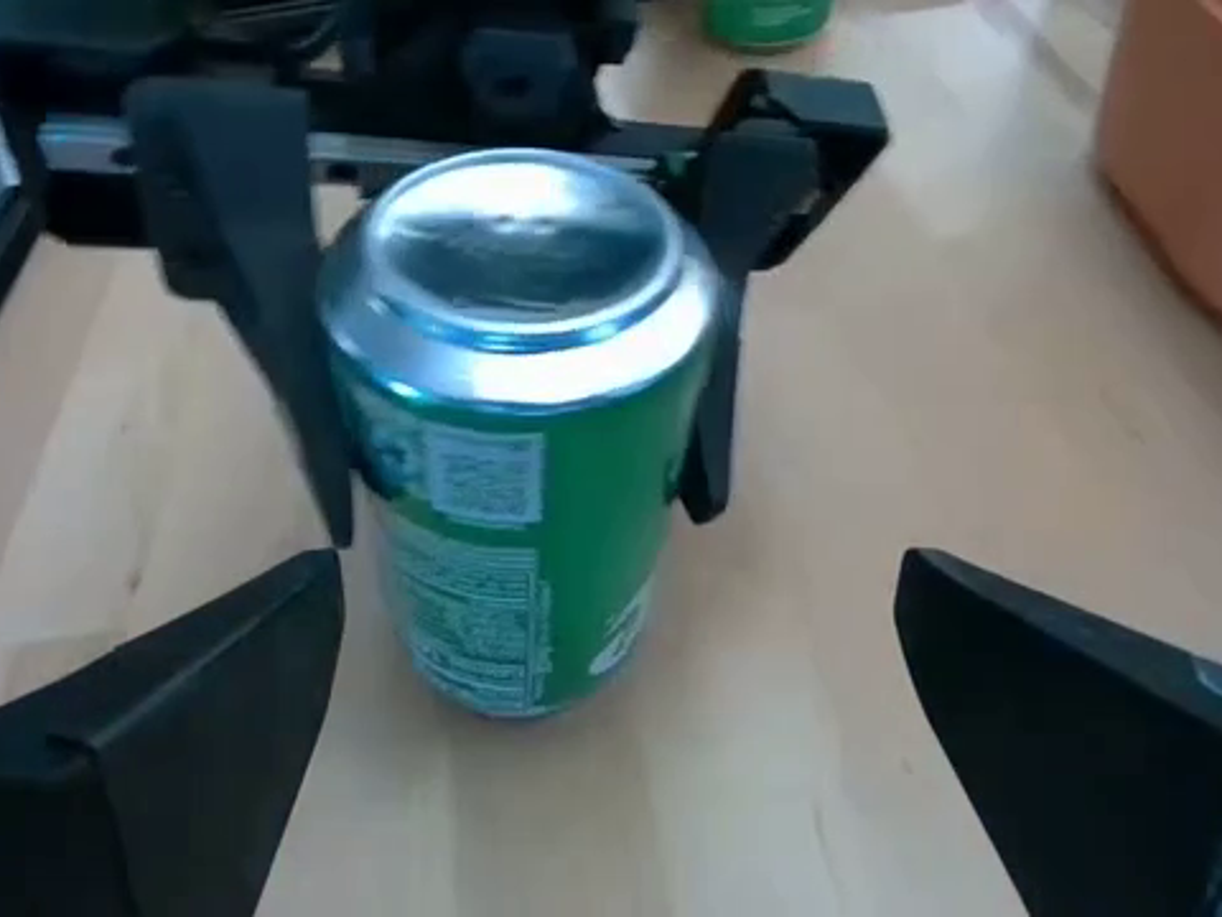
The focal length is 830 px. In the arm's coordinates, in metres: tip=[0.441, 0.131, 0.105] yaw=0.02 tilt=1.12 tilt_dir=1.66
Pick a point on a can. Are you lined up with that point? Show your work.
Can: pixel (515, 485)
Where the gripper would land if lowered straight down: (662, 857)
Error right in the image ≈ -0.017 m
Error up in the image ≈ 0.022 m
Image right, in the arm's axes = (cos(yaw), sin(yaw)) = (cos(0.02), sin(0.02)) = (1.000, 0.020)
Image up, in the arm's axes = (-sin(yaw), cos(yaw)) = (-0.020, 1.000)
Move = error right × image right + error up × image up = -0.017 × (1.000, 0.020) + 0.022 × (-0.020, 1.000) = (-0.017, 0.022) m
Goal = tip + move = (0.441, 0.131) + (-0.017, 0.022) = (0.424, 0.153) m
Distance to move = √((-0.017)² + 0.022²) = 0.028 m
Lined up (within 0.02 m)? 0.028 ≥ 0.02, so no
